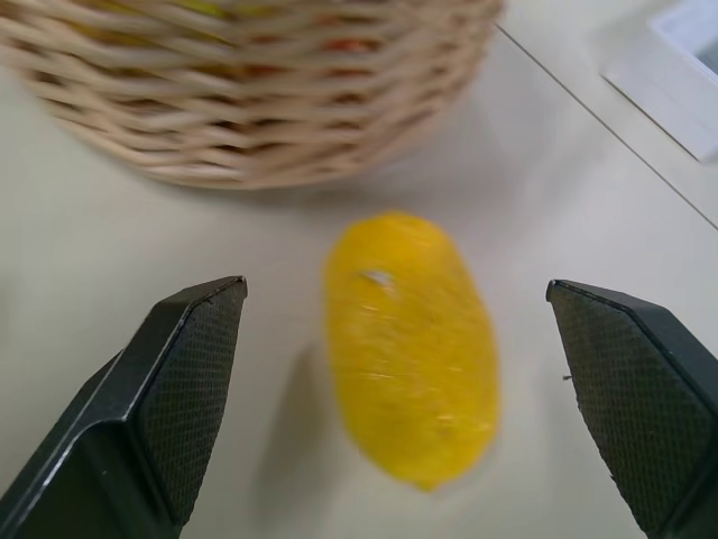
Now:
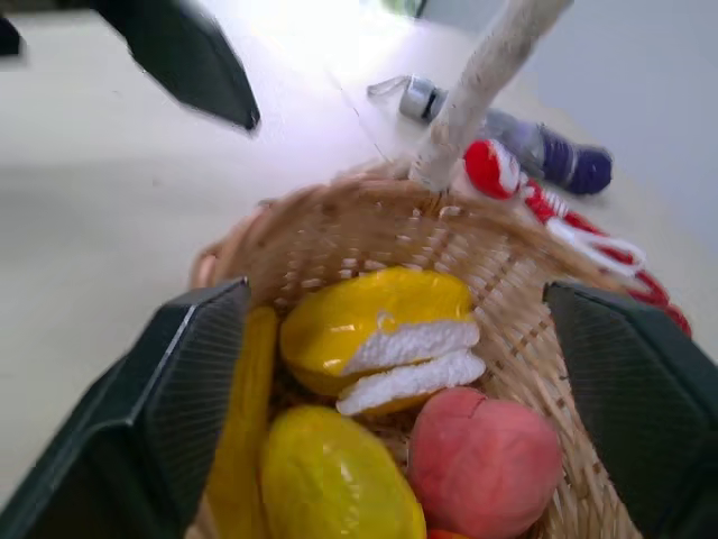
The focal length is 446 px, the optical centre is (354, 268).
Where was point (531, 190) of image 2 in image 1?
out of view
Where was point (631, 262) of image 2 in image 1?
out of view
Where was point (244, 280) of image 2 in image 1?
on the gripper
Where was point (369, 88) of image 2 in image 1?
out of view
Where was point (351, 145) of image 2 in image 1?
out of view
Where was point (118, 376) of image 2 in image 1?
on the gripper
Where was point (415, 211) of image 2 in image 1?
out of view
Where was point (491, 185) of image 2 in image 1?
out of view
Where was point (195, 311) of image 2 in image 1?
on the gripper
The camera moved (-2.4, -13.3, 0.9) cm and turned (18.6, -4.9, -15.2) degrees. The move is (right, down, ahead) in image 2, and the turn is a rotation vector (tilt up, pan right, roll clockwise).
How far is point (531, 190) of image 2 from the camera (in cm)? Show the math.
In image 1: out of view, so can't triangulate
Depth ≈ 43.8 cm
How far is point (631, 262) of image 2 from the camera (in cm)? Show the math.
In image 1: out of view, so can't triangulate
Depth ≈ 41.8 cm
